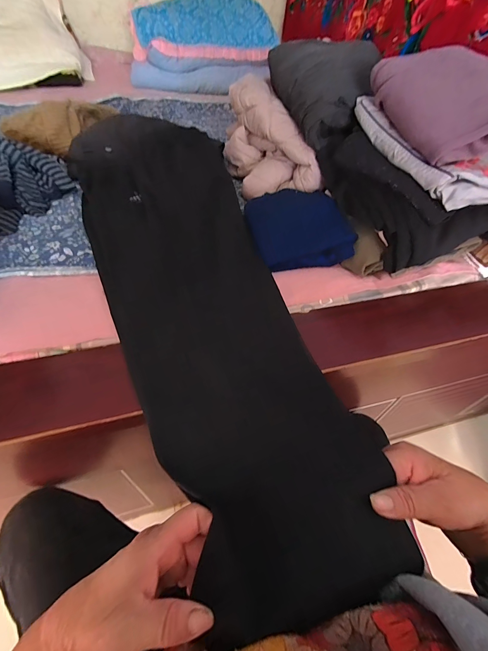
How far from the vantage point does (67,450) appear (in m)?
0.53

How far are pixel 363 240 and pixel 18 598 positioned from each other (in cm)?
74.6

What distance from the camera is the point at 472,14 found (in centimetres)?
79.4

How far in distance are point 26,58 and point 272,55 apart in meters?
1.03

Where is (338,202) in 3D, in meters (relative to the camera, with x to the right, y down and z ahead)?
(0.188, -0.243, 0.601)

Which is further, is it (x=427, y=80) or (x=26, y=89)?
(x=26, y=89)

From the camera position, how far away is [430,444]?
3.410 ft

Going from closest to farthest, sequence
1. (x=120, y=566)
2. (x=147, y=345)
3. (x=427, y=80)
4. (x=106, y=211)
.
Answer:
(x=120, y=566), (x=147, y=345), (x=427, y=80), (x=106, y=211)

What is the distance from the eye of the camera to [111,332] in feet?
1.50

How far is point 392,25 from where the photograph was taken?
3.034ft

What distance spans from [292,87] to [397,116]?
0.25 m

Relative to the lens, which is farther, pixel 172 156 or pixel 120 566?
pixel 172 156

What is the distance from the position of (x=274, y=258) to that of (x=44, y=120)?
2.424 feet

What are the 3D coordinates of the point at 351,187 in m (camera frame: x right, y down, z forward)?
(0.203, -0.259, 0.571)

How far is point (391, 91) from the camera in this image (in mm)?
496

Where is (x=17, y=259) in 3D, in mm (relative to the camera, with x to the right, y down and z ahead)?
(-389, -113, 520)

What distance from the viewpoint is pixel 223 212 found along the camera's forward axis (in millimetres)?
666

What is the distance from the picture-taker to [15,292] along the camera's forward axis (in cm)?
47.2

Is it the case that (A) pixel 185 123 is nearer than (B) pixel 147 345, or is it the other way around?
(B) pixel 147 345

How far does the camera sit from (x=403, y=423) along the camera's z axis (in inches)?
47.55

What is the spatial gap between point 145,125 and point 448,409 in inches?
52.29

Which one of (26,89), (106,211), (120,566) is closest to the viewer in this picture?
(120,566)

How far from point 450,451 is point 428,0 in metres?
1.36
